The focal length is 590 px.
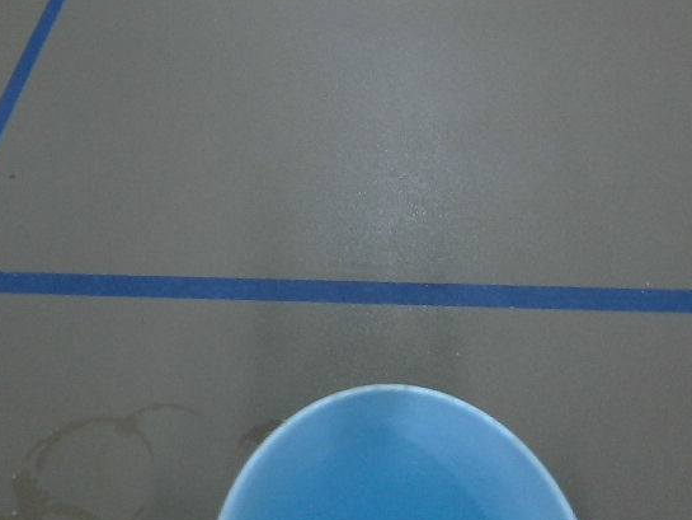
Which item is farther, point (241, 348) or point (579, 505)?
point (241, 348)

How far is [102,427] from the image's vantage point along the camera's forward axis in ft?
0.72

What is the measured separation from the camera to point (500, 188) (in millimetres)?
263

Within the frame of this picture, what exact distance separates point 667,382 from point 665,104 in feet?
0.46

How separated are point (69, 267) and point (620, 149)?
0.25 metres

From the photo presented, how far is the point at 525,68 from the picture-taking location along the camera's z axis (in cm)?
29.9

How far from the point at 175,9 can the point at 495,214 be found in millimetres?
218

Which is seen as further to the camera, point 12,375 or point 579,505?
point 12,375

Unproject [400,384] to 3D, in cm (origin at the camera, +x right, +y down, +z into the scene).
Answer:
(2.1, 4.7, 22.3)

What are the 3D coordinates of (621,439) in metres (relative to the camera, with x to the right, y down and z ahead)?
(0.097, 0.063, 0.209)

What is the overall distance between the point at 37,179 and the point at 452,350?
0.682 ft

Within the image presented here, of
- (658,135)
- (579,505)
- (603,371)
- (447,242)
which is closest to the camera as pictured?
(579,505)

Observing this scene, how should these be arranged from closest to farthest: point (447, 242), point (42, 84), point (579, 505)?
point (579, 505) < point (447, 242) < point (42, 84)

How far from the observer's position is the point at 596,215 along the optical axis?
10.03 inches

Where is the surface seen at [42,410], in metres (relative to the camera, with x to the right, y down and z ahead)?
(-0.116, 0.057, 0.222)

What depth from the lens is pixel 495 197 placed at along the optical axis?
261 mm

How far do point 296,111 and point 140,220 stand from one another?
0.305 feet

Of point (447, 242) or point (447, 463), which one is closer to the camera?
point (447, 463)

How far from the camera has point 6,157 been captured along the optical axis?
0.28 metres

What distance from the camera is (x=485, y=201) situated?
26.0 cm

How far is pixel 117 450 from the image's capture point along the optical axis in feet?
0.70

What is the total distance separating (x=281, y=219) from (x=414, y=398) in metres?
0.14

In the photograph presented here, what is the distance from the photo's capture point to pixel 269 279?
0.807ft
